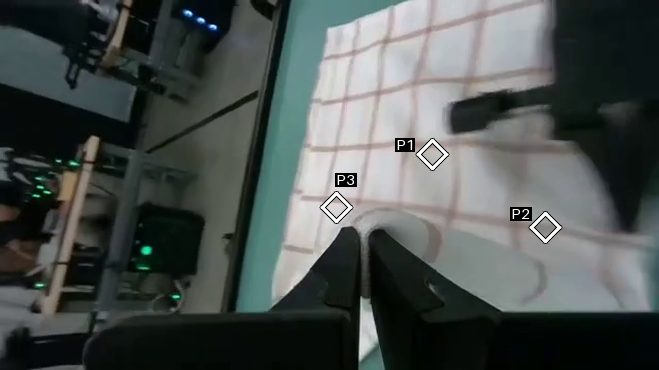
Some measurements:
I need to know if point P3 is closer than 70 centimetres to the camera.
yes
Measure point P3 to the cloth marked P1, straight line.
13 centimetres
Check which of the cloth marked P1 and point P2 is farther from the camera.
the cloth marked P1
